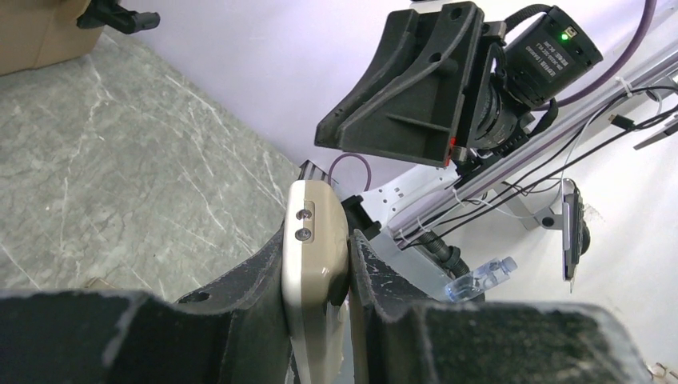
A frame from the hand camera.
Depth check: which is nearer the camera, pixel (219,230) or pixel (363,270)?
Pixel (363,270).

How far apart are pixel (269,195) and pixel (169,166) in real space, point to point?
0.178 metres.

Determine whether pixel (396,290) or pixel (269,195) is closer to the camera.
Pixel (396,290).

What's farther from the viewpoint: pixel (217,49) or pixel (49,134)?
Pixel (217,49).

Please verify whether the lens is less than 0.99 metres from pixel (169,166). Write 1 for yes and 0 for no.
1

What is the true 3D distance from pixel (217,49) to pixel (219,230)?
0.370 metres.

